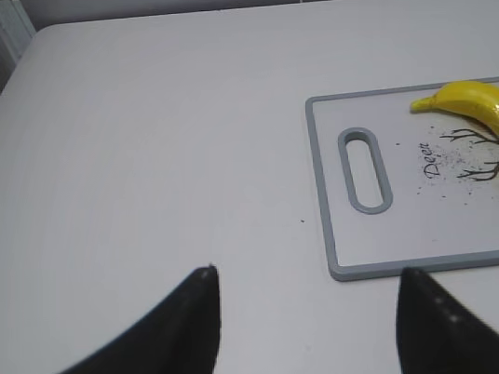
(1) Do we move right or left to line up with the grey handle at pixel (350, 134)?
A) left B) right
Solution: B)
(2) At what distance from the camera does the plastic banana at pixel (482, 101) appear?
A) 46.0 centimeters B) 77.9 centimeters C) 132.0 centimeters
Solution: A)
(3) Fingertips: closer than 10 centimeters to the cutting board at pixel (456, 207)?
A) No B) Yes
Solution: A)
(4) In the left-right direction, how far is the plastic banana from the fingers?
A) right 17.8 centimeters B) left 17.8 centimeters
Solution: A)
